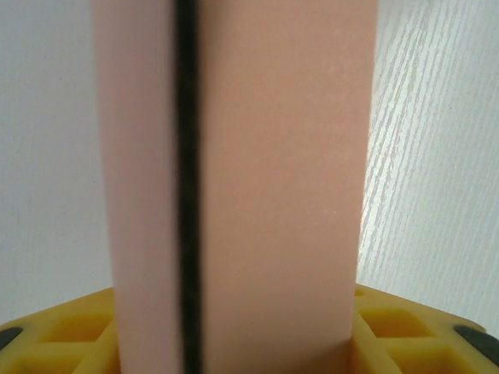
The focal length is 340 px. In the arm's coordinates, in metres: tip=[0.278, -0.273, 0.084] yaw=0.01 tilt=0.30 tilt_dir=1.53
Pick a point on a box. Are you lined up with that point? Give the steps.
Box: at (286, 135)
Going straight down, the gripper lands at: (227, 222)
Offset right in the picture ≈ 0.009 m
Offset up in the picture ≈ 0.046 m
Picture right, in the arm's axes = (cos(yaw), sin(yaw)) = (cos(0.01), sin(0.01)) = (1.000, 0.010)
Picture up, in the arm's axes = (-sin(yaw), cos(yaw)) = (-0.010, 1.000)
Move = offset right * picture right + offset up * picture up = 0.009 * (1.000, 0.010) + 0.046 * (-0.010, 1.000) = (0.009, 0.046) m
New position = tip + move = (0.278, -0.273) + (0.009, 0.046) = (0.287, -0.227) m
Distance to move = sqrt(0.009^2 + 0.046^2) = 0.047 m
Lined up (within 0.02 m)? 0.047 >= 0.02, so no
